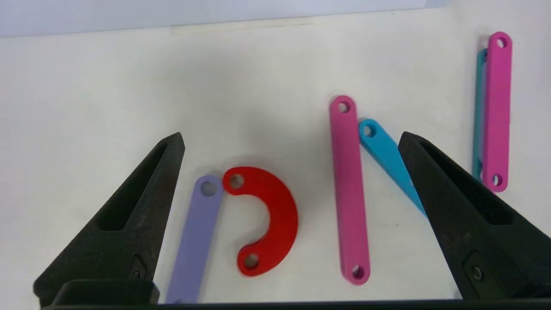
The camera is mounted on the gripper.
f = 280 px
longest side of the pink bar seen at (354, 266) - 13.0 centimetres
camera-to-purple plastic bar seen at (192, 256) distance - 16.6 centimetres
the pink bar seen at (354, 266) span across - 1.9 centimetres
